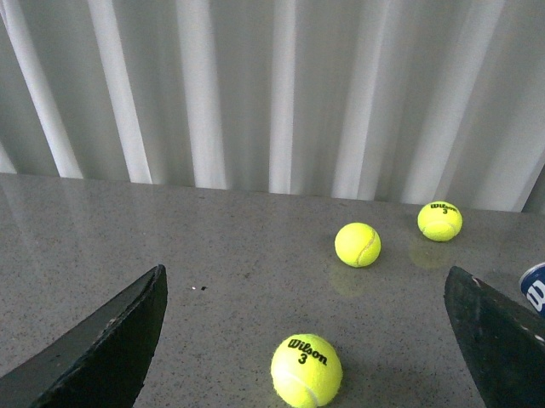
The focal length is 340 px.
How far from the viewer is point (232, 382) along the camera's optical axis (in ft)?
1.136

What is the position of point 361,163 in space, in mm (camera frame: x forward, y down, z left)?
(641, -86, -168)

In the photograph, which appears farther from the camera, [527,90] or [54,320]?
[527,90]

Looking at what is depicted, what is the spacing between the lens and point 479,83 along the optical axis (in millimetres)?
550

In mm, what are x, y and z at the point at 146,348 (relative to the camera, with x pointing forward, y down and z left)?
(86, 35, 32)

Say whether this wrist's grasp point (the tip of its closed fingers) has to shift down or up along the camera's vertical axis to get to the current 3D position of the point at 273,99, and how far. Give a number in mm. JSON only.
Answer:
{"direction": "up", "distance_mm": 217}

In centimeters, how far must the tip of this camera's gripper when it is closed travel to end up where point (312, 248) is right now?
44.8

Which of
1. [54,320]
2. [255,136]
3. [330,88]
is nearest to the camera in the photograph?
[54,320]

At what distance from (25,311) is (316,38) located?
1.862 ft

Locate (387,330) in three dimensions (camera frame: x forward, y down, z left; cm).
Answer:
(41.3, 14.8, -14.1)

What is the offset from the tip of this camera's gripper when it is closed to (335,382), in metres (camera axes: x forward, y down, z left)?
(0.213, 0.141, -0.051)

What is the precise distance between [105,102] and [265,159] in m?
0.328

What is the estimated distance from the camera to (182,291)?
45.4 cm

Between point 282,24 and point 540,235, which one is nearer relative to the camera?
point 282,24

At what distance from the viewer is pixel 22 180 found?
704 millimetres

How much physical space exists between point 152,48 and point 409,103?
1.512 feet

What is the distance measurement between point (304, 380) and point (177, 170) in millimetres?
547

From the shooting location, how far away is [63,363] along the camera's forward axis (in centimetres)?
6.3

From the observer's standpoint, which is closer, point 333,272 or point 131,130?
point 333,272

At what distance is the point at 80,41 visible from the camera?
59.2 centimetres

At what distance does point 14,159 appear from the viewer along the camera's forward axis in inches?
29.67

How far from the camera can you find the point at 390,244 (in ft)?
1.862

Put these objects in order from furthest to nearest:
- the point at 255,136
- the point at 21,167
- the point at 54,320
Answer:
the point at 21,167
the point at 255,136
the point at 54,320

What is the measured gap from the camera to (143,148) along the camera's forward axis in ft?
2.238

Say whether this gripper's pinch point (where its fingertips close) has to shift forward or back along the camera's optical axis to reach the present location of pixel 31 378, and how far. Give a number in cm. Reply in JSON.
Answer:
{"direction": "back", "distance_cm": 4.2}

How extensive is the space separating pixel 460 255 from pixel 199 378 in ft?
1.453

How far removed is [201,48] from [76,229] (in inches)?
14.57
